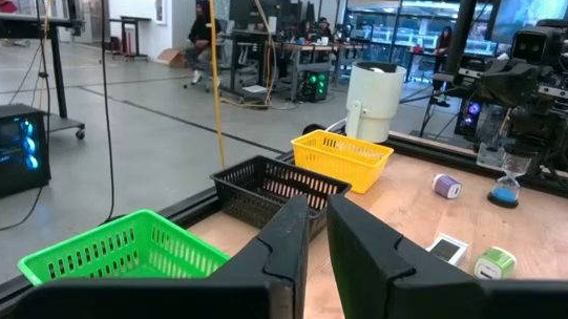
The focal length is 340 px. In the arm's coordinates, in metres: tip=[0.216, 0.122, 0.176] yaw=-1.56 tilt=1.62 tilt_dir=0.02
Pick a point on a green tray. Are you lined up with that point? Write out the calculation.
Green tray: at (139, 247)
Going straight down, the gripper lands: below the picture
Offset right in the picture: about -0.140 m
Offset up in the picture: about 0.186 m
Picture right, in the arm's axes = (cos(yaw), sin(yaw)) = (cos(-1.56), sin(-1.56)) = (0.011, -1.000)
Picture up, in the arm's axes = (-sin(yaw), cos(yaw)) = (1.000, 0.011)
Move = offset right * picture right + offset up * picture up = -0.140 * (0.011, -1.000) + 0.186 * (1.000, 0.011) = (0.184, 0.142) m
Target = tip + move = (0.216, 0.122) + (0.184, 0.142) = (0.400, 0.264) m
Length of the move = sqrt(0.184^2 + 0.142^2) = 0.232 m
Lined up (within 0.02 m)? 0.232 >= 0.02, so no
